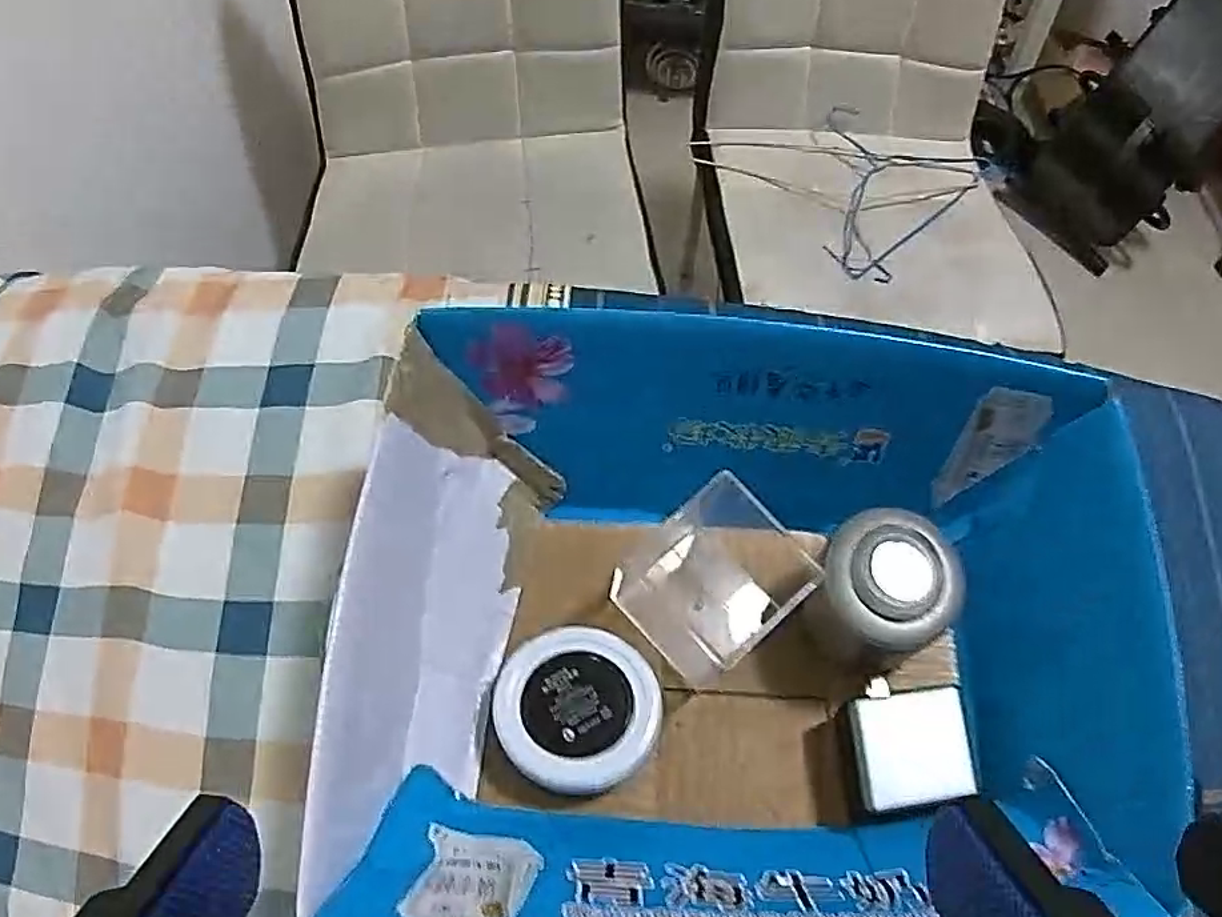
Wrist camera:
(1) Before the grasp: does the black label near column 579, row 699 fit within a 8 cm grip aperture?
A: No
B: Yes
Solution: B
(2) Estimate how far from the lens the checked cloth near column 97, row 488 is.
A: 41.6 cm
B: 25.3 cm
C: 15.4 cm
D: 68.5 cm
Solution: A
(3) Quick check: how far is the checked cloth near column 97, row 488 from the black label near column 579, row 699?
A: 62.4 cm
B: 30.8 cm
Solution: B
